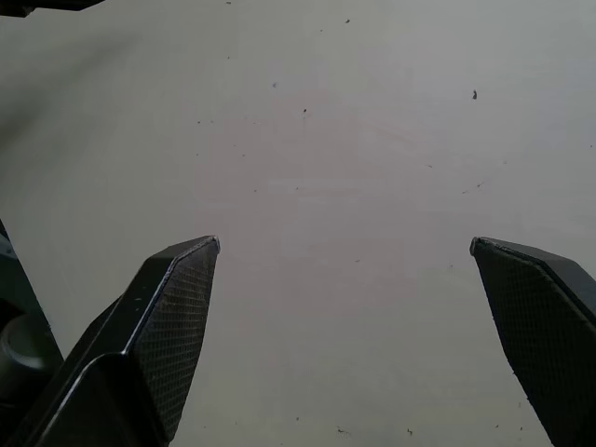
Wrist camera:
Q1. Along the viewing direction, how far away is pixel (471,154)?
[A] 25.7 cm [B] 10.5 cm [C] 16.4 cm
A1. C

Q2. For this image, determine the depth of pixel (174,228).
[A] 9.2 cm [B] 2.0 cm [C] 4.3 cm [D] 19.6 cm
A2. D

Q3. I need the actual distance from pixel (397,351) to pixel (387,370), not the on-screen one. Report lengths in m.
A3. 0.007 m

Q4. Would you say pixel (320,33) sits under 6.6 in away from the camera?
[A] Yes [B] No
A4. B

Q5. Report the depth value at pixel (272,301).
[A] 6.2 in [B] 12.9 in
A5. A

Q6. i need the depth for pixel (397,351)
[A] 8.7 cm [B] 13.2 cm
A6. B

